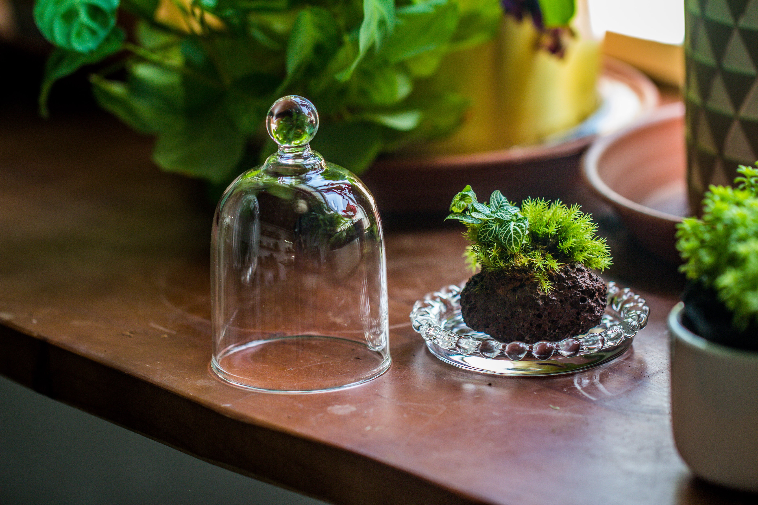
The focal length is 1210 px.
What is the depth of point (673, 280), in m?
0.671
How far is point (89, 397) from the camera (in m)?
0.603
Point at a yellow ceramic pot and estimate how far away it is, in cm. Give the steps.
Position in the image: (517, 89)
Edges: (406, 148), (599, 57)
Span in pixels = √((599 − 406)² + (148 − 57)²) = 213 px
True span ≈ 13.9 cm
Distance from the camera = focal length × true span ÷ span in pixels = 1210 × 13.9 ÷ 213 = 79.0 cm
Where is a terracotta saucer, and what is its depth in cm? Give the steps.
Position in the image: (515, 160)
Edges: (379, 206), (659, 101)
Span in pixels = √((659 − 379)² + (206 − 101)²) = 299 px
True span ≈ 19.0 cm
Distance from the camera = focal length × true span ÷ span in pixels = 1210 × 19.0 ÷ 299 = 76.9 cm
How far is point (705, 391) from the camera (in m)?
0.465
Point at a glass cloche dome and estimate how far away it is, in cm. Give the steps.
Position in the image: (297, 270)
Edges: (293, 95), (302, 391)
Span in pixels = √((302 − 293)² + (391 − 95)²) = 296 px
True span ≈ 14.5 cm
Distance from the camera = focal length × true span ÷ span in pixels = 1210 × 14.5 ÷ 296 = 59.3 cm
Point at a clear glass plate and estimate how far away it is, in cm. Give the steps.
Position in the image: (524, 355)
Edges: (415, 330), (634, 337)
Span in pixels = √((634 − 415)² + (337 − 330)²) = 219 px
True span ≈ 10.3 cm
Distance from the camera = focal length × true span ÷ span in pixels = 1210 × 10.3 ÷ 219 = 56.9 cm
